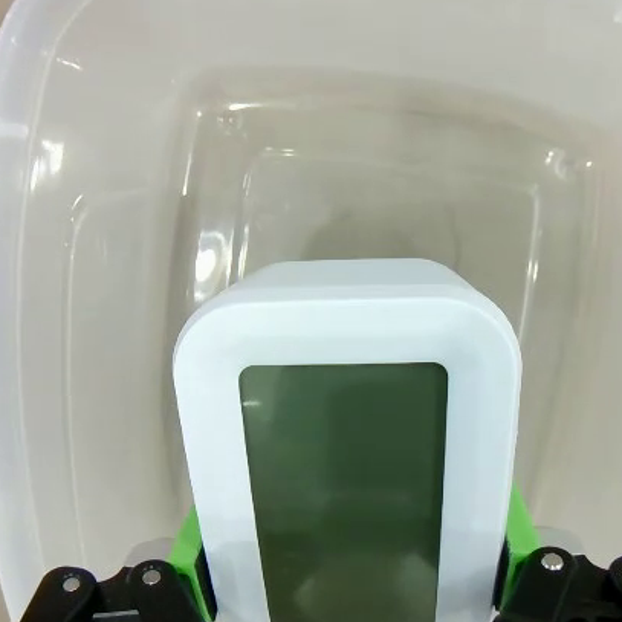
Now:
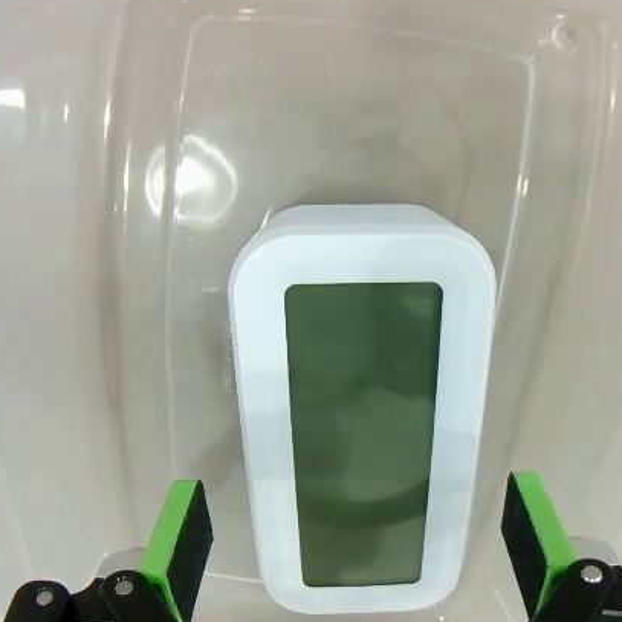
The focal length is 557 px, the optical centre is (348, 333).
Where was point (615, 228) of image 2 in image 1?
[609, 332]
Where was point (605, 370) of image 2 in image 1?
[603, 454]
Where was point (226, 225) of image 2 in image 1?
hidden
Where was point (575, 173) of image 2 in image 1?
[574, 286]
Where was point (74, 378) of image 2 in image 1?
[132, 462]
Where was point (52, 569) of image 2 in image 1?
out of view
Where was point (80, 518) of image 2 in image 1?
hidden
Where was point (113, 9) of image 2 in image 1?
[178, 139]
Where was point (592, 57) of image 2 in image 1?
[588, 185]
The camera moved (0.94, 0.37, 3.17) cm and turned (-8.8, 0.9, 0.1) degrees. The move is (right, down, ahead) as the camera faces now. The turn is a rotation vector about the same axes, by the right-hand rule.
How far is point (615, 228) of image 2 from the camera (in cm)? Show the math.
Same point in image 1: (609, 332)
Lens distortion: too large to triangulate
Estimated depth ≈ 17.7 cm
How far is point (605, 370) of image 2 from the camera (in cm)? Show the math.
Same point in image 1: (603, 454)
Lens distortion: too large to triangulate
Estimated depth ≈ 19.9 cm
